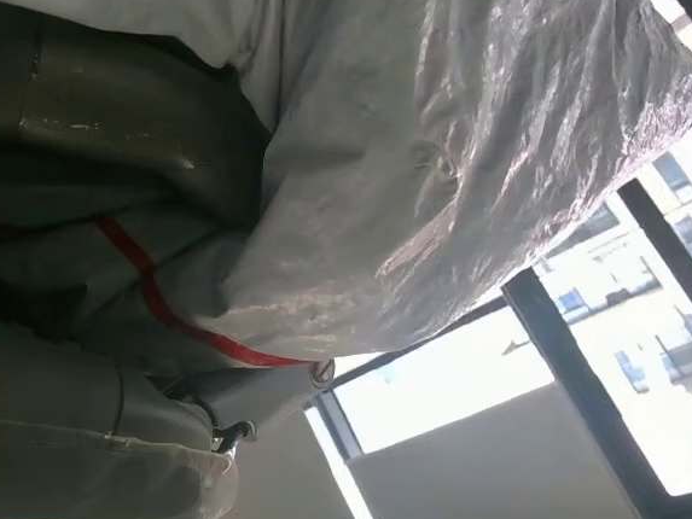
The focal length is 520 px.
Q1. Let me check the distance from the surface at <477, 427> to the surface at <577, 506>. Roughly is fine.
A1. The surface at <477, 427> and the surface at <577, 506> sit about 2 ft from each other.

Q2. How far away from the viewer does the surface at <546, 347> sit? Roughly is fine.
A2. The surface at <546, 347> sits 9 ft from the camera.

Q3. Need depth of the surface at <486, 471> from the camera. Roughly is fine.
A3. As far as I can tell, the surface at <486, 471> is 8 ft from the camera.

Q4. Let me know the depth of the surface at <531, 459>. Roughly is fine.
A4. From the viewpoint of this photo, the surface at <531, 459> is 8 ft away.

